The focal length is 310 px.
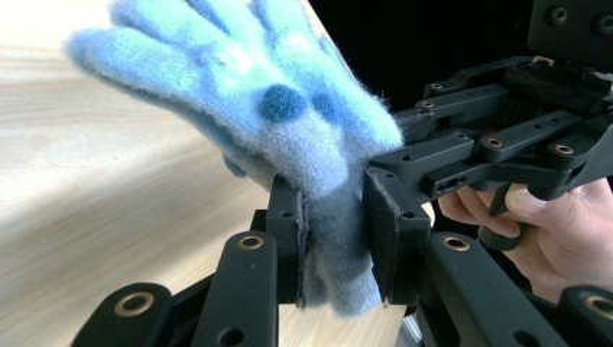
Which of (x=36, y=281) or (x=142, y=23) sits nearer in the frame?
(x=142, y=23)

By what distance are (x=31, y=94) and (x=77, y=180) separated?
4.9 cm

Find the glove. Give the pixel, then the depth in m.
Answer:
(253, 86), 0.086 m

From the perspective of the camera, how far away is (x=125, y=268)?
15.4 cm

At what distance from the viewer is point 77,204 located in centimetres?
15.0

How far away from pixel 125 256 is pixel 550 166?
0.192 meters

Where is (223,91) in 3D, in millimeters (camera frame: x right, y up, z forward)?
(-22, 22, 83)

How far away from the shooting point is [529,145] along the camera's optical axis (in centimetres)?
12.0

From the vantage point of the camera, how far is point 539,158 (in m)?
0.120

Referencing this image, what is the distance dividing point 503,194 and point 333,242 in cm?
10.2

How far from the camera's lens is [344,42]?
1.774 ft

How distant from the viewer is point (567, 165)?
0.115 metres

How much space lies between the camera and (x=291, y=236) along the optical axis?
7.4cm

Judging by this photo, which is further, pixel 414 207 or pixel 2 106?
pixel 2 106

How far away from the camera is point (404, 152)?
0.333ft

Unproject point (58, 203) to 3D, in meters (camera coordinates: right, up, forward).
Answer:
(-0.116, -0.014, 0.145)

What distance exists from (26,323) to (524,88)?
0.236m

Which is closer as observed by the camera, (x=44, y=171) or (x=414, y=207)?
(x=414, y=207)
